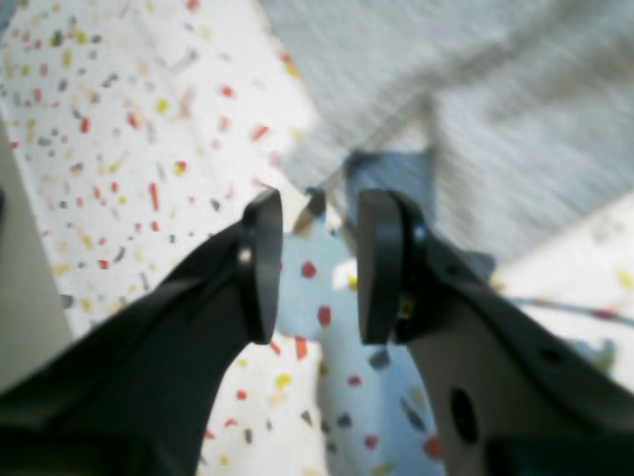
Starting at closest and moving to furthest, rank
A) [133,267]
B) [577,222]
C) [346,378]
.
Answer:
1. [577,222]
2. [346,378]
3. [133,267]

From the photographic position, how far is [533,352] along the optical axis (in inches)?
2.31

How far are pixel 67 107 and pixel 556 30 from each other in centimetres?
37.9

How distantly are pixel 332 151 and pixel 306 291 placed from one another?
77 mm

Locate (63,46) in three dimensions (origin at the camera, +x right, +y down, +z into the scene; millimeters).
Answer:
(-229, -173, 332)

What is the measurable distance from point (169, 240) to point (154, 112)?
0.09m

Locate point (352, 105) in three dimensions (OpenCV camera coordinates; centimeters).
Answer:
(1.8, -6.5, 17.7)

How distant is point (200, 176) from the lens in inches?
9.43

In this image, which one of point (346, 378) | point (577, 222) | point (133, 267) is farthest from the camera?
point (133, 267)

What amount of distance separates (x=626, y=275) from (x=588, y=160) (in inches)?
1.66

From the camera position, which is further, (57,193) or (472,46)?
(57,193)

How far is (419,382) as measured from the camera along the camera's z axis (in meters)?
0.16

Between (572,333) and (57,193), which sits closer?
(572,333)

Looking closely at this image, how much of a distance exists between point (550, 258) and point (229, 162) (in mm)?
178

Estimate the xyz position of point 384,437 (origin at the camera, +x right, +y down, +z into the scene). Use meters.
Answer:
(0.034, 0.100, 0.176)

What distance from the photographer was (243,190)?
0.22 meters

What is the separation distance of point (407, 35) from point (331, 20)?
0.140ft

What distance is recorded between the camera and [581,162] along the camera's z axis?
0.414ft

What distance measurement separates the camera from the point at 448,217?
0.15 m

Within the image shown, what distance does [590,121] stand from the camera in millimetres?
124

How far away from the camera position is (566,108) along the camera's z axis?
0.13 metres

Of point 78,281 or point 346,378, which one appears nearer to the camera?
point 346,378

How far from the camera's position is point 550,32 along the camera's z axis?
130 millimetres
